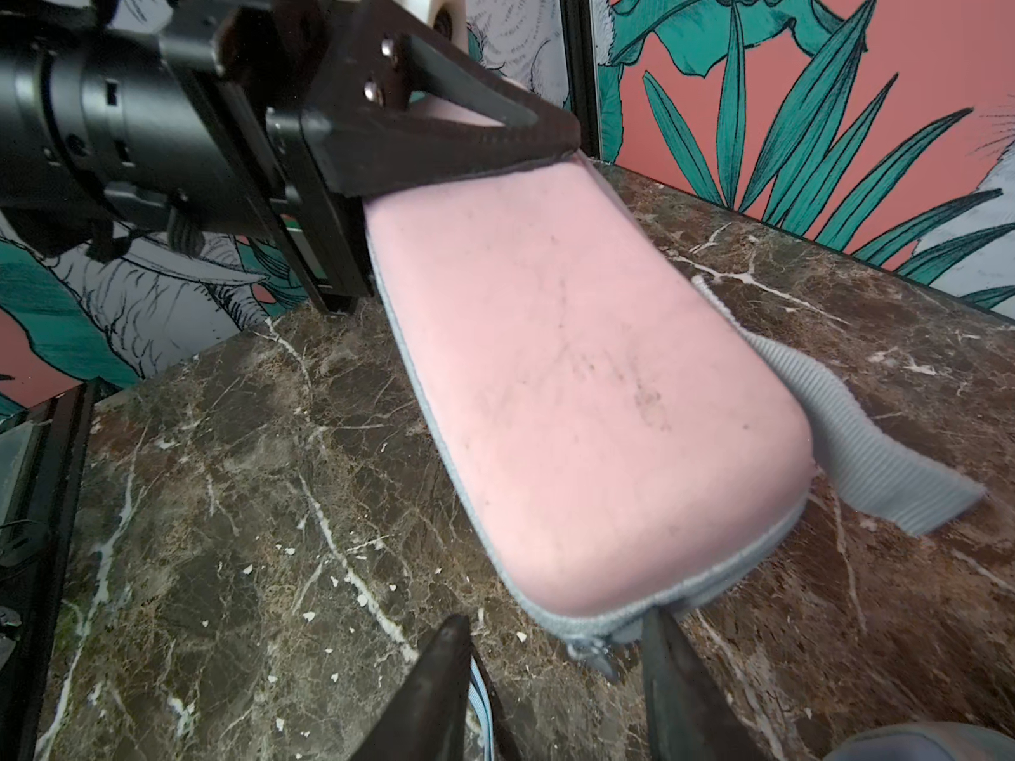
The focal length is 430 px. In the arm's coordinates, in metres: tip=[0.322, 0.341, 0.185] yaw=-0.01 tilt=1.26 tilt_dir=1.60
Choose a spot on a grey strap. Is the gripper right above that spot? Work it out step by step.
Grey strap: pixel (895, 484)
Going straight down, the gripper lands at: (551, 634)
Offset right in the picture ≈ 0.081 m
Offset up in the picture ≈ 0.023 m
Picture right, in the arm's axes = (cos(yaw), sin(yaw)) = (cos(-0.01), sin(-0.01)) = (1.000, -0.010)
Picture up, in the arm's axes = (-sin(yaw), cos(yaw)) = (0.010, 1.000)
Move = offset right * picture right + offset up * picture up = 0.081 * (1.000, -0.010) + 0.023 * (0.010, 1.000) = (0.081, 0.022) m
Goal = tip + move = (0.322, 0.341) + (0.081, 0.022) = (0.403, 0.363) m
Distance to move = sqrt(0.081^2 + 0.022^2) = 0.084 m
Lined up (within 0.02 m)? 0.084 >= 0.02, so no
